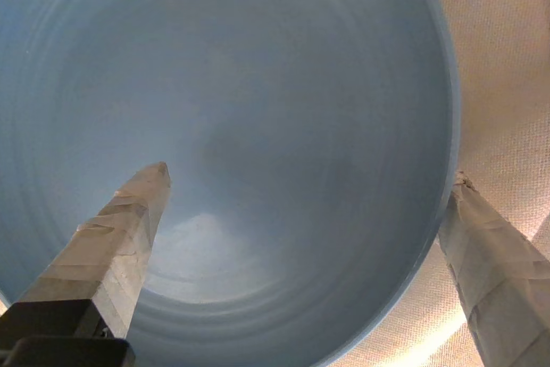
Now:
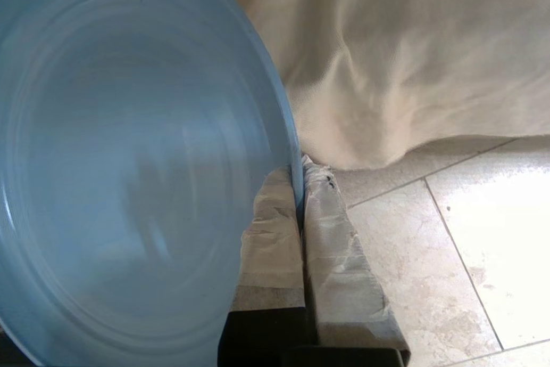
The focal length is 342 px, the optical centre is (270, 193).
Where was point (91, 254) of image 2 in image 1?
out of view
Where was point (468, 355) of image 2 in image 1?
out of view
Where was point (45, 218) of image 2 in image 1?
out of view
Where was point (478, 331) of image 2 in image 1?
out of view
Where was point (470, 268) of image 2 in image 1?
out of view
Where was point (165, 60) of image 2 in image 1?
out of view
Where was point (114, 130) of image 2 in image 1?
out of view
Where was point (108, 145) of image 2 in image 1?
out of view
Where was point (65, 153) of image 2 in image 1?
out of view
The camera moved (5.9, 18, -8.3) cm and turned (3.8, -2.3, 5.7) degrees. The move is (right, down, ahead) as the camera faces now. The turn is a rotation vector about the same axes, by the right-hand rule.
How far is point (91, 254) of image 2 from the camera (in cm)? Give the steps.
In image 1: out of view, so can't triangulate
Depth ≈ 18.8 cm
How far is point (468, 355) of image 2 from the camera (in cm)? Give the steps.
In image 1: out of view, so can't triangulate
Depth ≈ 61.2 cm
